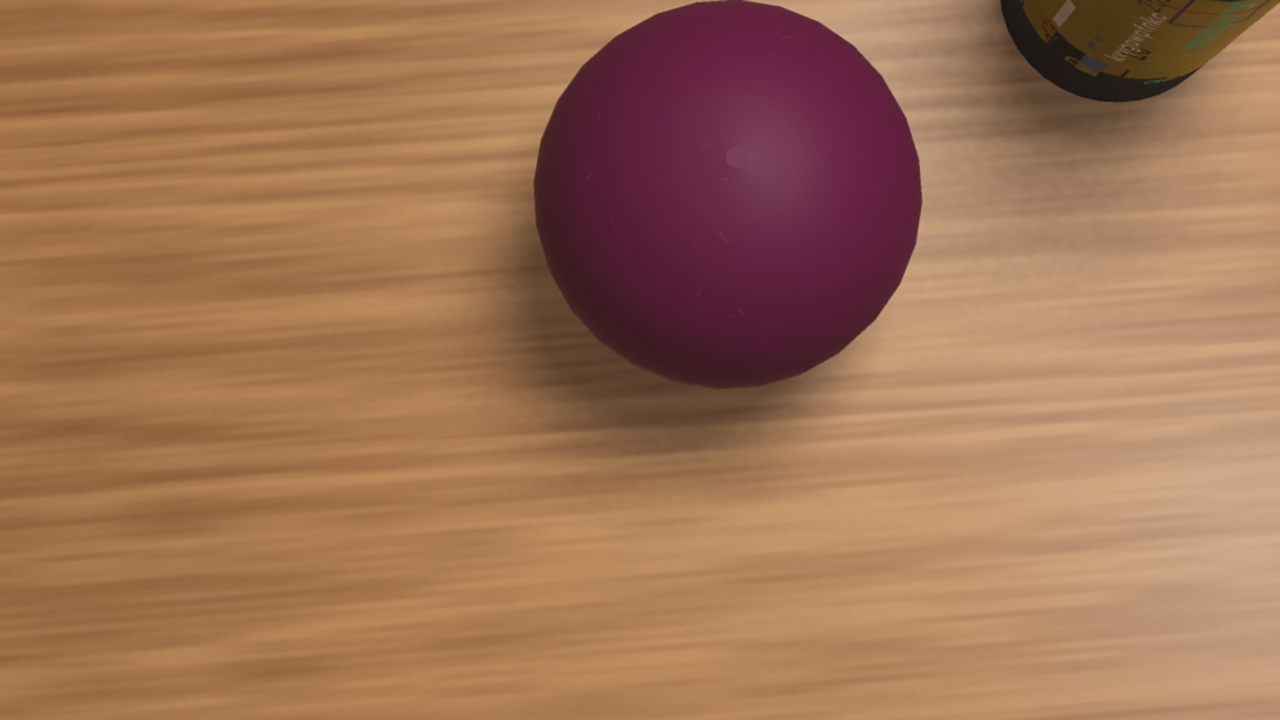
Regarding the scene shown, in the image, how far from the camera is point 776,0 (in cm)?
36.0

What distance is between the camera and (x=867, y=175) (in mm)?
297

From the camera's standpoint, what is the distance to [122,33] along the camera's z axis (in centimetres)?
35.9

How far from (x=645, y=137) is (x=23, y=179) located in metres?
0.135

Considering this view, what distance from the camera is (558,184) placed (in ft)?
1.001

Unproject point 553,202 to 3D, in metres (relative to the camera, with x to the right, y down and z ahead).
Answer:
(-0.014, -0.026, 0.307)

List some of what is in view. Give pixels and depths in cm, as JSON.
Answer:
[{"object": "ball", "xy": [727, 194], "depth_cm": 28.9}]

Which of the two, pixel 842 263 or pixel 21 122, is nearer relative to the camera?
pixel 842 263

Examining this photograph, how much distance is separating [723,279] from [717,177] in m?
0.016

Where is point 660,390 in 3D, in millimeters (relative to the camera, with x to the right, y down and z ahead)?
(4, 6, 353)

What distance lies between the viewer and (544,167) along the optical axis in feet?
1.019

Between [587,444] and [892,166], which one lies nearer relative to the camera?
[892,166]

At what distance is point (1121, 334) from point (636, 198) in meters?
0.112

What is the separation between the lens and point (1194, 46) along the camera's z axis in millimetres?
317

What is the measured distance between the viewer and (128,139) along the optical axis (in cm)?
35.7

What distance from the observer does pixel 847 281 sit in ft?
0.983

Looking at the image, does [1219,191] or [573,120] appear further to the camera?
[1219,191]

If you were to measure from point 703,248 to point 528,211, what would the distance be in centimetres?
7.3
